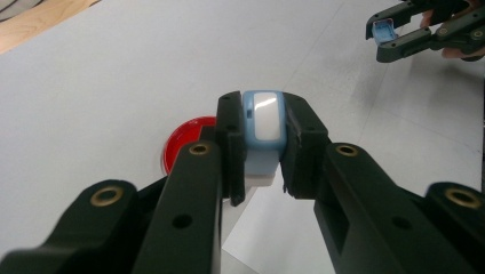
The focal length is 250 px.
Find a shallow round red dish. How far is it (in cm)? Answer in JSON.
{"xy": [185, 134], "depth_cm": 21.8}
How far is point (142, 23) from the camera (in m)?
0.324
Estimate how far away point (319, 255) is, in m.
0.183
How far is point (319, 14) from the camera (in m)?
0.359
